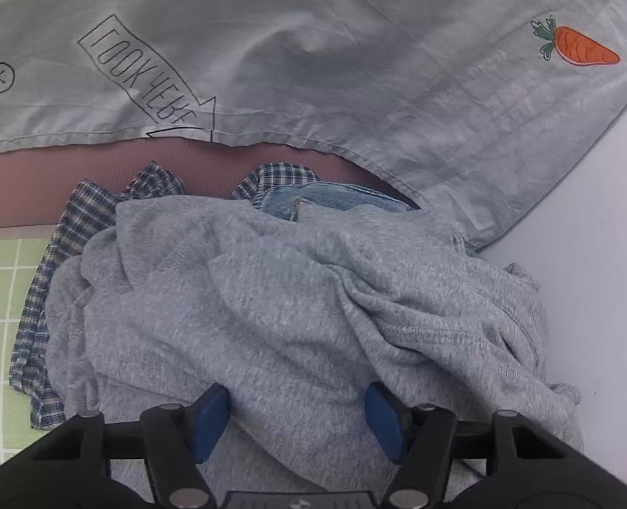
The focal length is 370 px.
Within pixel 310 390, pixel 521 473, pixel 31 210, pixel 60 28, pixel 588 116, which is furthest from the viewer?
pixel 31 210

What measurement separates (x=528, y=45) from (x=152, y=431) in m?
0.304

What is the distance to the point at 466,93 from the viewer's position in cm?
24.9

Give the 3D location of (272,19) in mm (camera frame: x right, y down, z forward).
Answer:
(-27, -169, 226)

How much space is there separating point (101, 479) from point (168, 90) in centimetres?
25.2

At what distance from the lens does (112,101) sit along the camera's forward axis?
224mm

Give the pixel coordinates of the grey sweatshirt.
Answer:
(299,298)

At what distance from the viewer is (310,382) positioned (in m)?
0.125

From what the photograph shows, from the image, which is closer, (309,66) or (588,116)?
(588,116)

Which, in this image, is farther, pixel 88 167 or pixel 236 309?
pixel 88 167

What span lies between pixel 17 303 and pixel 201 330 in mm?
207

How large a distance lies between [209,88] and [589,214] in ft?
0.921

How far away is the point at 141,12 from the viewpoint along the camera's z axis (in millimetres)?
190

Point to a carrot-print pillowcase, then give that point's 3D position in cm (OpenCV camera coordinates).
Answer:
(349, 64), at (2.9, -15.1, 26.6)

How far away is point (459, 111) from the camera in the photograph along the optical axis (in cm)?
25.9

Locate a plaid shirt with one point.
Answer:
(36, 306)

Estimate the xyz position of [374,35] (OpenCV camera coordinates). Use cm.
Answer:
(4.7, -16.8, 24.5)

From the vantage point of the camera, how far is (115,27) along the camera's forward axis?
0.191 metres

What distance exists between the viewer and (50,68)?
18.9 cm

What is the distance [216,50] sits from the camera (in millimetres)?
230
